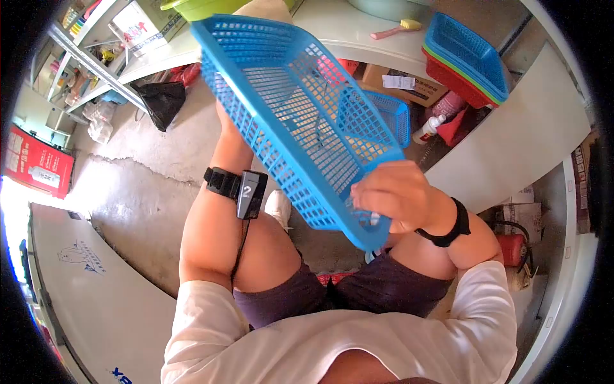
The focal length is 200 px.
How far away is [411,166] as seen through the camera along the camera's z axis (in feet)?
0.623

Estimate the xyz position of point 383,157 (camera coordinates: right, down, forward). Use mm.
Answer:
(123, -48, 285)

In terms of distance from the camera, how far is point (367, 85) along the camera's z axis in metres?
0.685

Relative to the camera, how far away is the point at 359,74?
0.667 meters

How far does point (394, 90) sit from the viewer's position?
68.0 centimetres

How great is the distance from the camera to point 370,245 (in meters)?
0.131

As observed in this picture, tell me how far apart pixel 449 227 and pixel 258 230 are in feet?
0.987

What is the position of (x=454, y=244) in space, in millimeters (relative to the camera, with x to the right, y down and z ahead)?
(269, 100, 264)

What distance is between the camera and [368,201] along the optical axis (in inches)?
6.50

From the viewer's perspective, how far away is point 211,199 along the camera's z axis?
0.260 meters

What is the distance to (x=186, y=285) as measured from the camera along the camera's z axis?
22.8 cm

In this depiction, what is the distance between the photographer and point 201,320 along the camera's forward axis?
0.182 m

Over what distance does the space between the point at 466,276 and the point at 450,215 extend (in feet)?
0.476

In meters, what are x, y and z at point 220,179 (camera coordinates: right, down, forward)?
(-0.119, -0.013, 0.262)
